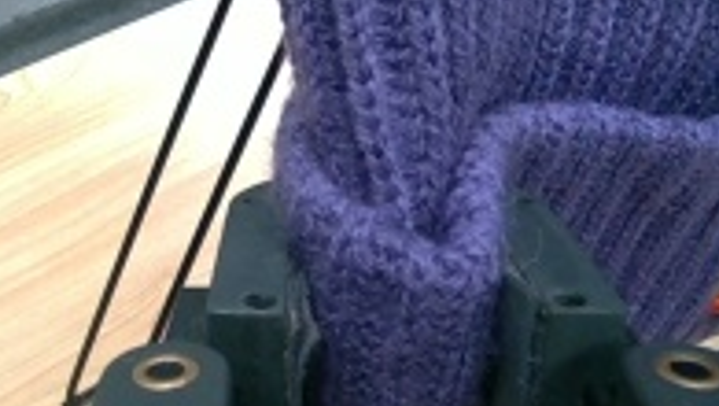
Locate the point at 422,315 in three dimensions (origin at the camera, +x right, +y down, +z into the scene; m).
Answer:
(0.006, 0.011, 0.078)

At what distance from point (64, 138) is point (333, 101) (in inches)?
14.10

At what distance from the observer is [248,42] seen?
46.0 cm

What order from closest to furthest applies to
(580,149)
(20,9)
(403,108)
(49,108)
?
(403,108) < (580,149) < (49,108) < (20,9)

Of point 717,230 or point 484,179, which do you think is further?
point 717,230

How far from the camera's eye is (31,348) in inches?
12.62

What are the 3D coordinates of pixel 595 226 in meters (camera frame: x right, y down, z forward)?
(0.031, 0.003, 0.110)

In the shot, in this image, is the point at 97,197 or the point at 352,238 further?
the point at 97,197

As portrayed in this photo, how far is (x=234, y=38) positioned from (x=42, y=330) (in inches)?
8.22

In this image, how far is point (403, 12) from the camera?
0.071 metres

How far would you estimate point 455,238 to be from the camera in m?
0.080

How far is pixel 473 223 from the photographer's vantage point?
0.081 m

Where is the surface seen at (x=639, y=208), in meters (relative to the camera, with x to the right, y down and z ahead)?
(0.037, 0.001, 0.111)

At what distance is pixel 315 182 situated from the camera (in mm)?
78

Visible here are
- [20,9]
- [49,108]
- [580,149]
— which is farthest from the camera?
[20,9]

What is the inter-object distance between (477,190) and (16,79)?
15.90 inches

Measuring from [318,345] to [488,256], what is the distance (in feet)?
0.062

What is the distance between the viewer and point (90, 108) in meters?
0.415

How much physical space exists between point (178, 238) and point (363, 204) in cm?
29.8

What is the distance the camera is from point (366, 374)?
81mm

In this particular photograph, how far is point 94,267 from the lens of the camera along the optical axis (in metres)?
0.349
